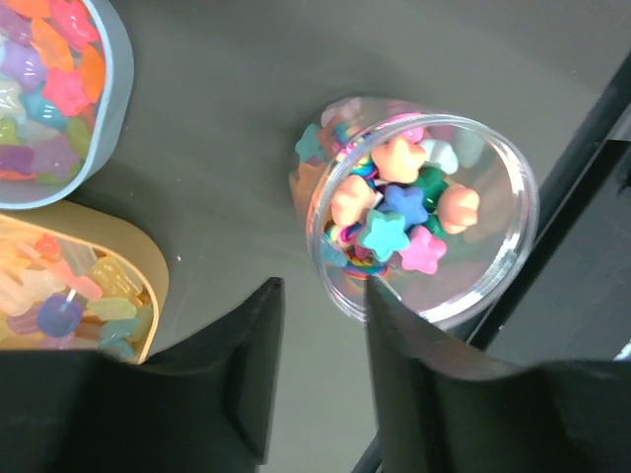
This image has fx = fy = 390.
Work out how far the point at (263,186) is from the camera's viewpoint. 221 mm
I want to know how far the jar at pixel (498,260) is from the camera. 163 mm
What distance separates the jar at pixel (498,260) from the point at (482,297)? 17 mm
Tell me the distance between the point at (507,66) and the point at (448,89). 36 mm
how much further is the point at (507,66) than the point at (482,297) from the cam 53 mm
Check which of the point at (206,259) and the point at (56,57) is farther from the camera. the point at (206,259)
